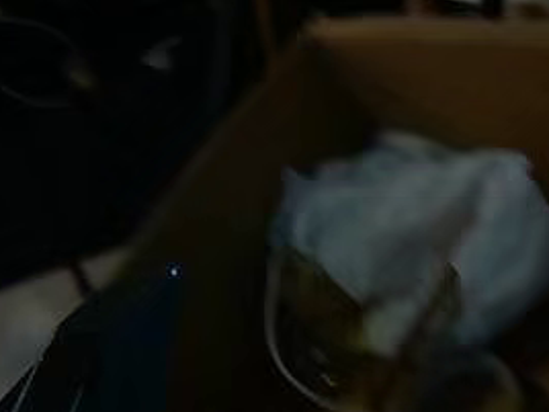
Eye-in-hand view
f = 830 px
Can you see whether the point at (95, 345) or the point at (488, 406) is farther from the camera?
point at (488, 406)
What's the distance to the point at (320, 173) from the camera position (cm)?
59.6
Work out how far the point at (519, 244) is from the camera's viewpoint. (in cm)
47.9
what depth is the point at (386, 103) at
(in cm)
59.2
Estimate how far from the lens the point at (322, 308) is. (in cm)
57.6
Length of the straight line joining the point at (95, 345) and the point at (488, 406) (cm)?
47.8
